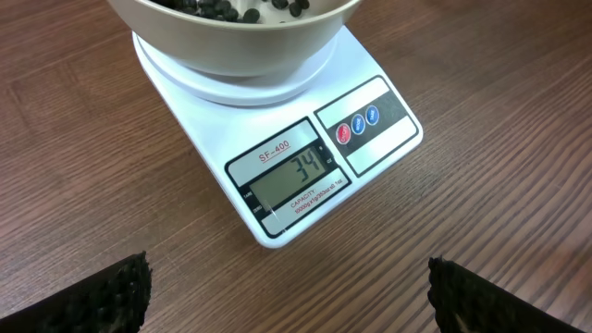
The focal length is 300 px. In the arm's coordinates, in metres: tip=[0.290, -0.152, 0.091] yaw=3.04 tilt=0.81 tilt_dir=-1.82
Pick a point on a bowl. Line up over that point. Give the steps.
Bowl: pixel (231, 49)
Where the gripper would land: (268, 274)
Error right in the image: about -0.028 m
Error up in the image: about 0.097 m
Image right, in the arm's axes = (cos(yaw), sin(yaw)) = (cos(3.04), sin(3.04)) = (-0.995, 0.101)
Image up, in the arm's axes = (-sin(yaw), cos(yaw)) = (-0.101, -0.995)
Move = error right * image right + error up * image up = -0.028 * (-0.995, 0.101) + 0.097 * (-0.101, -0.995) = (0.018, -0.099) m
Goal = tip + move = (0.290, -0.152) + (0.018, -0.099) = (0.308, -0.251) m
Length of the move = sqrt(0.018^2 + (-0.099)^2) = 0.101 m
Lined up before moving (within 0.02 m)? 0.101 >= 0.02, so no
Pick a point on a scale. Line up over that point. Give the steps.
Scale: pixel (301, 130)
Where the gripper would land: (268, 274)
Error right in the image: about 0.017 m
Error up in the image: about 0.092 m
Image right, in the arm's axes = (cos(yaw), sin(yaw)) = (cos(3.04), sin(3.04)) = (-0.995, 0.101)
Image up, in the arm's axes = (-sin(yaw), cos(yaw)) = (-0.101, -0.995)
Move = error right * image right + error up * image up = 0.017 * (-0.995, 0.101) + 0.092 * (-0.101, -0.995) = (-0.026, -0.090) m
Goal = tip + move = (0.290, -0.152) + (-0.026, -0.090) = (0.264, -0.242) m
Length of the move = sqrt((-0.026)^2 + (-0.090)^2) = 0.094 m
Lined up before moving (within 0.02 m)? 0.094 >= 0.02, so no
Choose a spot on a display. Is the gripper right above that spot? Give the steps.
Display: pixel (301, 169)
Where the gripper would land: (268, 274)
Error right in the image: about 0.017 m
Error up in the image: about 0.065 m
Image right, in the arm's axes = (cos(yaw), sin(yaw)) = (cos(3.04), sin(3.04)) = (-0.995, 0.101)
Image up, in the arm's axes = (-sin(yaw), cos(yaw)) = (-0.101, -0.995)
Move = error right * image right + error up * image up = 0.017 * (-0.995, 0.101) + 0.065 * (-0.101, -0.995) = (-0.023, -0.063) m
Goal = tip + move = (0.290, -0.152) + (-0.023, -0.063) = (0.267, -0.215) m
Length of the move = sqrt((-0.023)^2 + (-0.063)^2) = 0.067 m
Lined up (within 0.02 m)? 0.067 >= 0.02, so no
